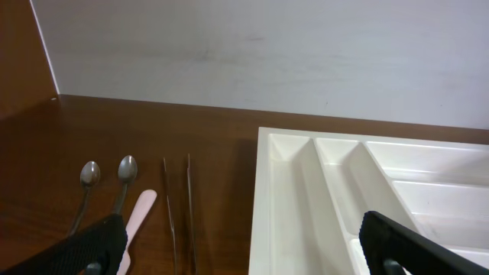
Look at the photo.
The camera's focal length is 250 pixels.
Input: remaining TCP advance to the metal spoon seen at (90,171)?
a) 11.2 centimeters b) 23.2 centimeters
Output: b) 23.2 centimeters
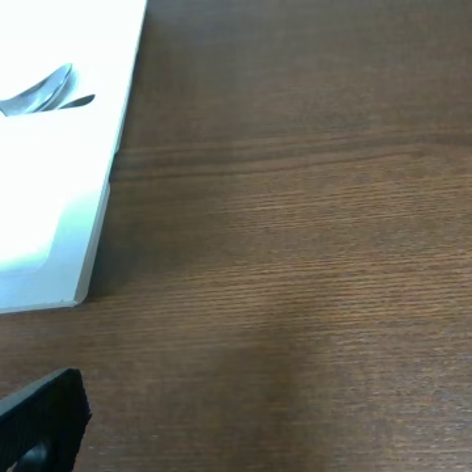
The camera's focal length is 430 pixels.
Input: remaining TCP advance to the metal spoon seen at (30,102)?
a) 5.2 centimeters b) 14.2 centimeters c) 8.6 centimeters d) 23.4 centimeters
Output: d) 23.4 centimeters
